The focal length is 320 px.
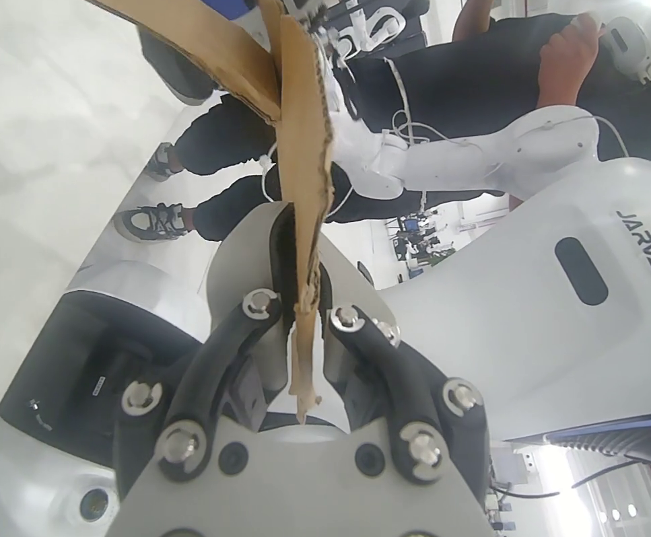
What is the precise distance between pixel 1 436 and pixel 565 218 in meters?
0.840

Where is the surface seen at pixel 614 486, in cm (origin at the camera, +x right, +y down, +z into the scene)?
(335.7, 254.3, 381.5)

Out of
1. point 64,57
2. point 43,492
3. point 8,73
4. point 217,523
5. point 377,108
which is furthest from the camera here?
point 377,108

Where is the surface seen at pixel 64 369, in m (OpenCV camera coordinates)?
(-0.530, 0.209, 0.622)

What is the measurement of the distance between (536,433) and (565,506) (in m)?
5.529

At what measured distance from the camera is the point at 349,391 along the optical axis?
0.310 ft

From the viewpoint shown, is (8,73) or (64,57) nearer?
(8,73)

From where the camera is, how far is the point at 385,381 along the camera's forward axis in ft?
0.255

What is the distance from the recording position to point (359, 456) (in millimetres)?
66

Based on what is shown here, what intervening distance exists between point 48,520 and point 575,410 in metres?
0.740

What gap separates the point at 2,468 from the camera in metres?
0.460

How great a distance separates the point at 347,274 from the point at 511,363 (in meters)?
0.292

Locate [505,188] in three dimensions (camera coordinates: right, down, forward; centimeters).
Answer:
(29.1, -12.9, 52.2)

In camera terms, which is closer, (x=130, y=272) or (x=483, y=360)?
(x=483, y=360)

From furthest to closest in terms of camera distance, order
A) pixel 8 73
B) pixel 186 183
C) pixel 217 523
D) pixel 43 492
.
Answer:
pixel 186 183
pixel 43 492
pixel 8 73
pixel 217 523

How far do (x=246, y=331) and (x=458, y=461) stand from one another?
5.4 cm

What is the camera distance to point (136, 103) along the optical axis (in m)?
0.384

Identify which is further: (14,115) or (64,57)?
(64,57)

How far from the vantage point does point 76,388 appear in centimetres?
64.0

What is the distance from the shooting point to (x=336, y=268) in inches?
4.43

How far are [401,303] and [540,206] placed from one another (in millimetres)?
196

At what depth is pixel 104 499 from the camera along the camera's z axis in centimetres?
53.4

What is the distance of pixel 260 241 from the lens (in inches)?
4.59
